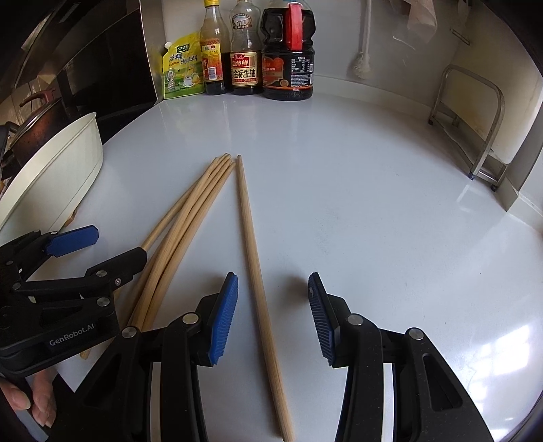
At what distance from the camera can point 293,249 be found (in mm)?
146

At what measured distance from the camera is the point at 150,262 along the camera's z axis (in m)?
0.133

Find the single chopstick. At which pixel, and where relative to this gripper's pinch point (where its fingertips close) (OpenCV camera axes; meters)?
(253,258), offset (-0.014, -0.019, 0.010)

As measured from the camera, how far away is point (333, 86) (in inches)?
14.16

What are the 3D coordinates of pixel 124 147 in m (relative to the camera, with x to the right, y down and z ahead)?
(-0.246, -0.141, 0.262)

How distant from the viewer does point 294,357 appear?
0.103 metres

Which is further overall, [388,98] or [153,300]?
[388,98]

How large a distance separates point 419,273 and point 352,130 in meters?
0.222

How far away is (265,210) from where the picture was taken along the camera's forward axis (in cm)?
16.7

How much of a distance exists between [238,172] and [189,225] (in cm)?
7.4

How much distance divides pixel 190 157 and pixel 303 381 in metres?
0.241

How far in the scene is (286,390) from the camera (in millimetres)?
91

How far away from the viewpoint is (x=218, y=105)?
0.331m

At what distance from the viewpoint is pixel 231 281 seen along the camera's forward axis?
0.366 feet

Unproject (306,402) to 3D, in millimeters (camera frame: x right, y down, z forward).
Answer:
(19, 94, 86)

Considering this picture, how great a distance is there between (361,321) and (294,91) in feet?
1.246

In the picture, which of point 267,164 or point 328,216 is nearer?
point 328,216

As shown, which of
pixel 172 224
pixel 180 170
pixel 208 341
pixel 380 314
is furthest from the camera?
pixel 180 170
